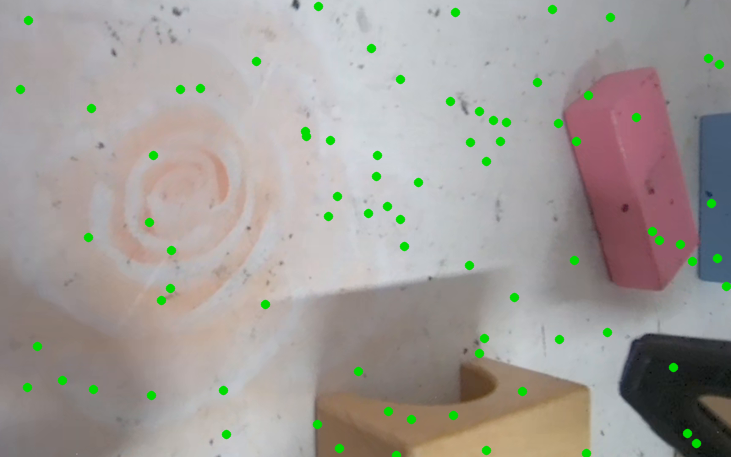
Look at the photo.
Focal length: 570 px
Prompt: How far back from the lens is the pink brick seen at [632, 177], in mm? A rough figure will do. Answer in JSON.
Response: {"estimate_mm": 193}

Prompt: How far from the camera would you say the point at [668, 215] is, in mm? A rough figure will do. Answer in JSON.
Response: {"estimate_mm": 208}

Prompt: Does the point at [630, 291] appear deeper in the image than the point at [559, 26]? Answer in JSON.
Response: {"estimate": true}

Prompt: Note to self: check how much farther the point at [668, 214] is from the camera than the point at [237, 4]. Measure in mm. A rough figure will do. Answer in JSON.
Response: {"estimate_mm": 92}

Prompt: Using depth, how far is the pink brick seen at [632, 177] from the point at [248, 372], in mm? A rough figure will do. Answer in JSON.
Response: {"estimate_mm": 132}

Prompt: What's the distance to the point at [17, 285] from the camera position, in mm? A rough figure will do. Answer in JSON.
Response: {"estimate_mm": 89}

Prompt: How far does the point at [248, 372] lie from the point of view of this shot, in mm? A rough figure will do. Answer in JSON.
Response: {"estimate_mm": 121}

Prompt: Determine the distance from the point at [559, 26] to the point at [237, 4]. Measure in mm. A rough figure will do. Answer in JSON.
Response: {"estimate_mm": 115}

